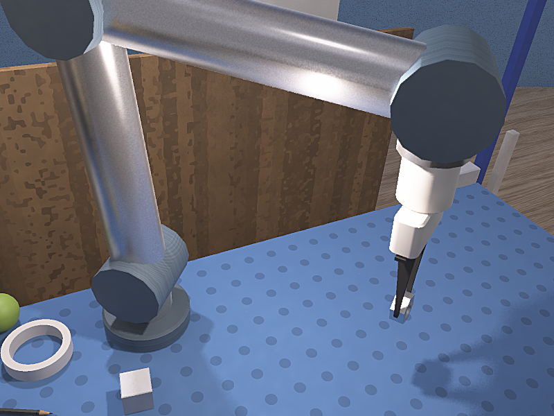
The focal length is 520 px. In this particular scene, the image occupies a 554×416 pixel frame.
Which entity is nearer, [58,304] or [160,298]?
[160,298]

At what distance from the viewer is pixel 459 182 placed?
1687 mm

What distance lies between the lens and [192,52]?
0.547 m

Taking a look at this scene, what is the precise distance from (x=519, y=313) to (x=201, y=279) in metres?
0.585

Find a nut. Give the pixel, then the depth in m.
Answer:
[404,308], 0.701 m

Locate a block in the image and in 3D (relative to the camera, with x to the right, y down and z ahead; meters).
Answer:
(136,391), at (-0.194, 0.253, 0.719)

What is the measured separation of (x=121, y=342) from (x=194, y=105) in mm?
613

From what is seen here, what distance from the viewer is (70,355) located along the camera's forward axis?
0.805 metres

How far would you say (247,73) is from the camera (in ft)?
1.809

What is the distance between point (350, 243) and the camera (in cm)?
107.6

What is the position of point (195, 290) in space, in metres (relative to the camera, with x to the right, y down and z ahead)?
(-0.147, 0.148, 0.939)

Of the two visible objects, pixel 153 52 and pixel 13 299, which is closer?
pixel 153 52

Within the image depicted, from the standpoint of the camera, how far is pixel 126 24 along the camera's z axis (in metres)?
0.543

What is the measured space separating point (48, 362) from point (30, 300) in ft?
2.034

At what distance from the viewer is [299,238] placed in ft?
3.541

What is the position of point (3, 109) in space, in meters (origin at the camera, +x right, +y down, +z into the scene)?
(-0.544, -0.195, 1.035)

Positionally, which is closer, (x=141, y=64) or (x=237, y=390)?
(x=237, y=390)

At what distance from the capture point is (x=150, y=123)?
3.928 feet

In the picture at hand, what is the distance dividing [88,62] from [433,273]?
73.7cm
